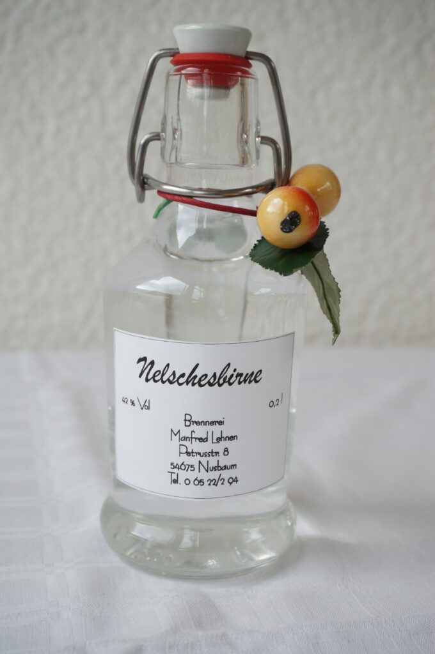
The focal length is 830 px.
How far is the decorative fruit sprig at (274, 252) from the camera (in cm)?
26.1
